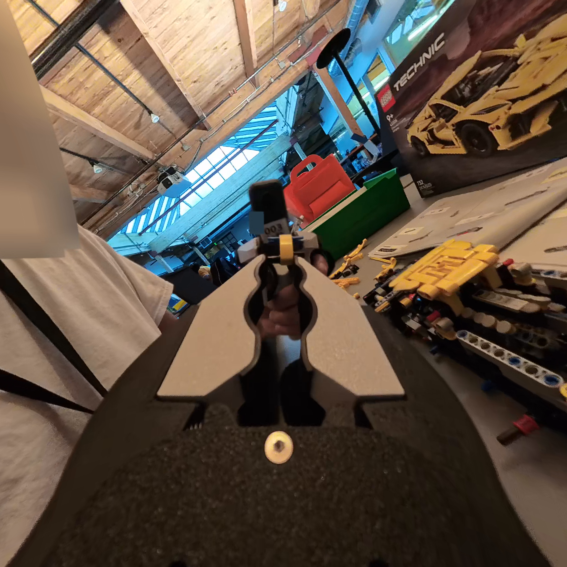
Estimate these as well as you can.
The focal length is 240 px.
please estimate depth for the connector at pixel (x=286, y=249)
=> About 14.5 cm.
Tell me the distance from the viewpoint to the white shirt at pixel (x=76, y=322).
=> About 25.4 cm.
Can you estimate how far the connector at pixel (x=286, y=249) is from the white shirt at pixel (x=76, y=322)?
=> About 25.5 cm.
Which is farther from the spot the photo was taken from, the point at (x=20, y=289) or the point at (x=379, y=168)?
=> The point at (x=379, y=168).
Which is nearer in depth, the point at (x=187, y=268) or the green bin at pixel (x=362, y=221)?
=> The green bin at pixel (x=362, y=221).
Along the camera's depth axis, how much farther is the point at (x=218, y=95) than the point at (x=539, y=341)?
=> About 430.8 cm.
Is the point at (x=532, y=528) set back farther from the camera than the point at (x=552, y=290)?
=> Nope.
